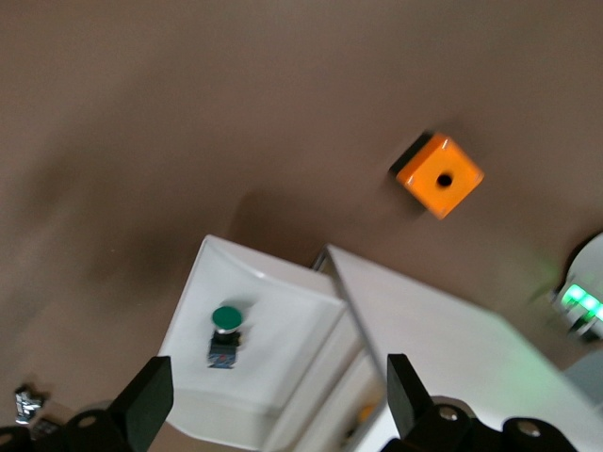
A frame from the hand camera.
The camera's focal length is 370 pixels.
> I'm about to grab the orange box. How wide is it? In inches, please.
3.7 inches
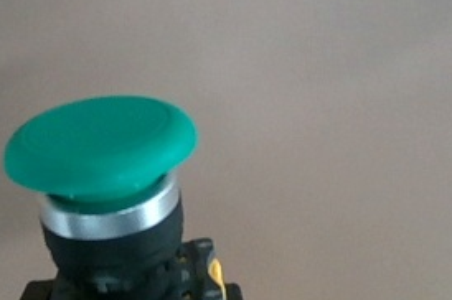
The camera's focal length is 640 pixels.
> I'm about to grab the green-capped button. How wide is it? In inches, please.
1.4 inches
